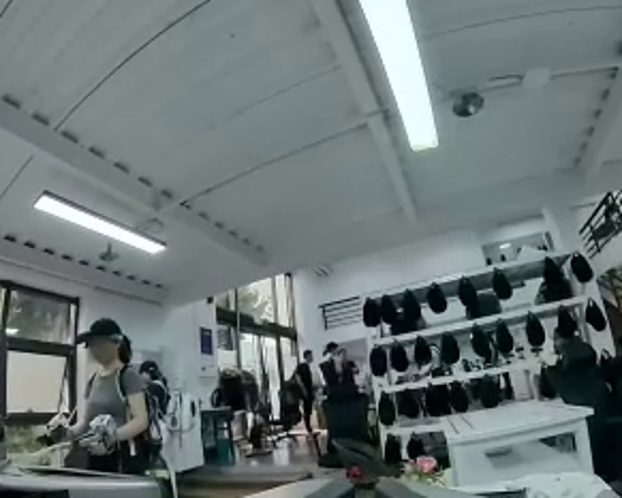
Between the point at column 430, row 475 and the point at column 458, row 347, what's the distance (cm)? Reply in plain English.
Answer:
Looks like 178 cm.
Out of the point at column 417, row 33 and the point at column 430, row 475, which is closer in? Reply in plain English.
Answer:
Should be the point at column 430, row 475.
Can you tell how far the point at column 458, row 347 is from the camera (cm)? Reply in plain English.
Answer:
It's about 228 cm away.
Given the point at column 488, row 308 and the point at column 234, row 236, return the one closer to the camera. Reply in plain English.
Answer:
The closer one is the point at column 488, row 308.
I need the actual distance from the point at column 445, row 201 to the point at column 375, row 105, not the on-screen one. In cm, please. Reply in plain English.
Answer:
174 cm or so.
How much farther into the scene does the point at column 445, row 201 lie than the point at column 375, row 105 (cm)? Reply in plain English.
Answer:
Around 134 cm deeper.
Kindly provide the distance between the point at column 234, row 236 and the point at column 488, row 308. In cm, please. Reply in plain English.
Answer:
282 cm
